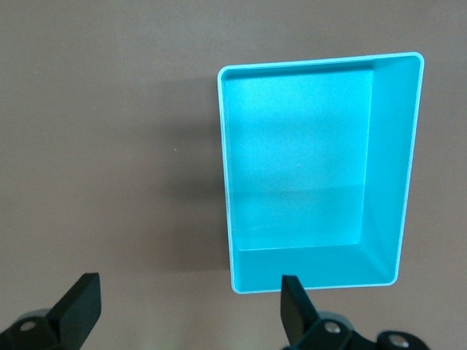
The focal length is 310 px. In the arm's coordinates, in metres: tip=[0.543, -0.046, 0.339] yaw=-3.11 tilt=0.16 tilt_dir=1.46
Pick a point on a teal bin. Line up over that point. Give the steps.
Teal bin: pixel (319, 133)
Going straight down, the gripper lands at: (209, 151)
Error right in the image ≈ 0.171 m
Error up in the image ≈ 0.028 m
Image right, in the arm's axes = (cos(yaw), sin(yaw)) = (cos(-3.11), sin(-3.11)) = (-1.000, -0.032)
Image up, in the arm's axes = (-sin(yaw), cos(yaw)) = (0.032, -1.000)
Move = error right × image right + error up × image up = 0.171 × (-1.000, -0.032) + 0.028 × (0.032, -1.000) = (-0.170, -0.033) m
Target = tip + move = (0.543, -0.046) + (-0.170, -0.033) = (0.373, -0.079) m
Distance to move = √((-0.170)² + (-0.033)²) = 0.173 m
Already lined up (within 0.02 m)? 0.173 ≥ 0.02, so no
